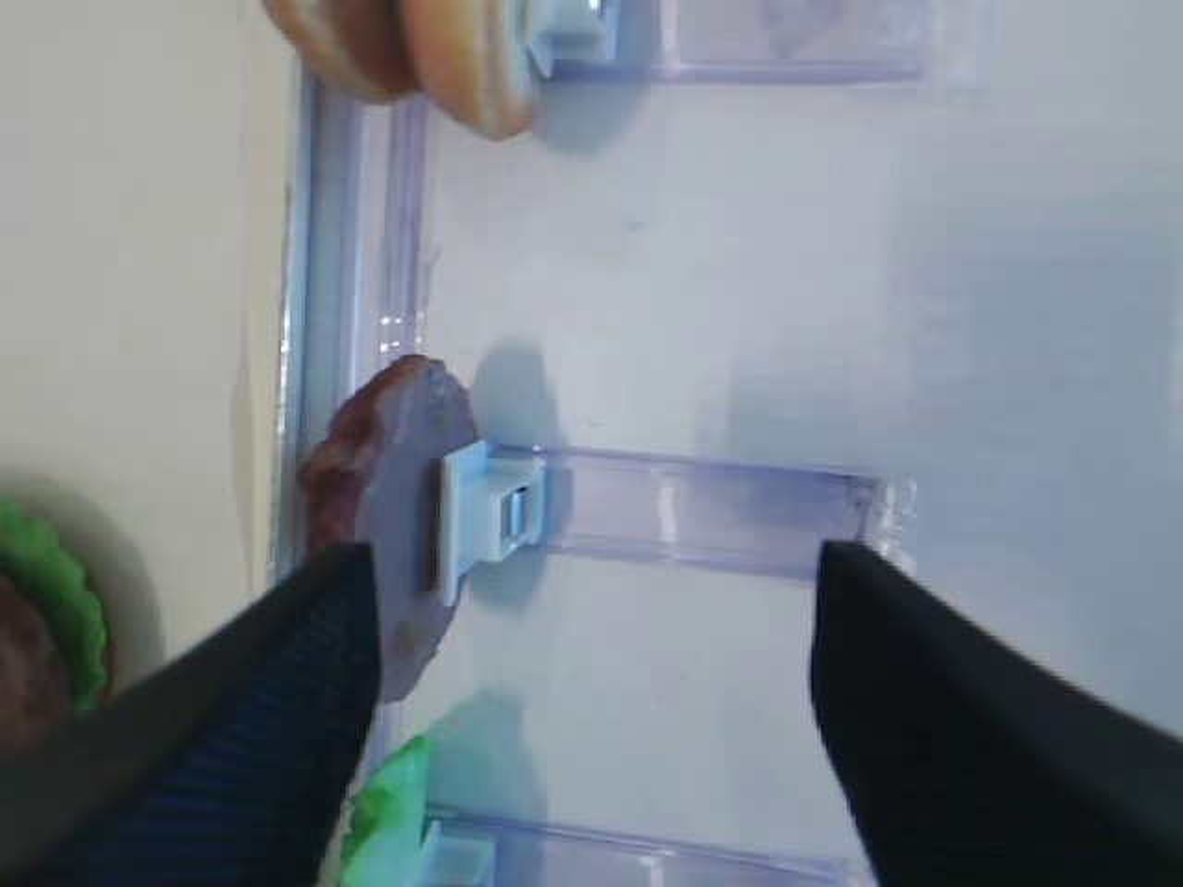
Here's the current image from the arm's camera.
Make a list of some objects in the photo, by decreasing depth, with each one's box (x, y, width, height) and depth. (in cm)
- clear plastic tray: [274, 0, 696, 887], 29.7 cm
- brown meat patty: [0, 577, 70, 179], 28.3 cm
- bread bun: [262, 0, 156, 103], 21.2 cm
- brown meat patty: [299, 355, 178, 347], 21.0 cm
- bread bun: [399, 0, 139, 140], 20.8 cm

